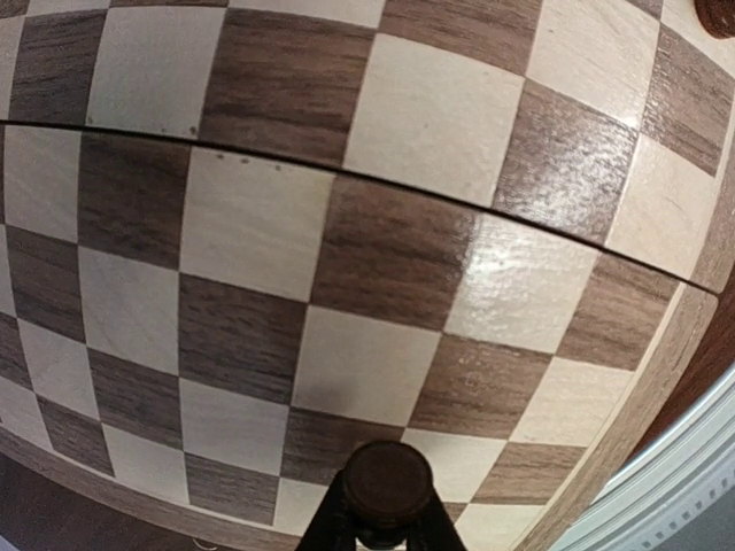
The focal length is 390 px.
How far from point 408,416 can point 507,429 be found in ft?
0.10

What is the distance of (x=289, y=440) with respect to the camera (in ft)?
0.32

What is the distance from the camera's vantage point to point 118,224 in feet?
0.24

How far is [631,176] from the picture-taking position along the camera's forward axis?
7.3 centimetres

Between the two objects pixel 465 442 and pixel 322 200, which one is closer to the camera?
pixel 322 200

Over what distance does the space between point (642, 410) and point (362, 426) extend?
88mm

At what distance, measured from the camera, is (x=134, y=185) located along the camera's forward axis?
7.1cm

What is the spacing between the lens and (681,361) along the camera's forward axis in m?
0.09

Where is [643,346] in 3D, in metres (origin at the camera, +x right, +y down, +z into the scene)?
(0.074, 0.016, 0.090)

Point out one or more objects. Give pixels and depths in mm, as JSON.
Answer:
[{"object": "board", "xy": [379, 247], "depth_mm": 78}]

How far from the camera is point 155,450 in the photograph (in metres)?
0.10

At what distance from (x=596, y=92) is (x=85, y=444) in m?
0.18

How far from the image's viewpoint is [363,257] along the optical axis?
7.9 cm

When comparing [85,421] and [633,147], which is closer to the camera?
[633,147]

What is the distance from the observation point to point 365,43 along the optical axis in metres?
0.06

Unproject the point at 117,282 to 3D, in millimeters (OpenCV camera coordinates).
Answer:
(-64, -1, 80)
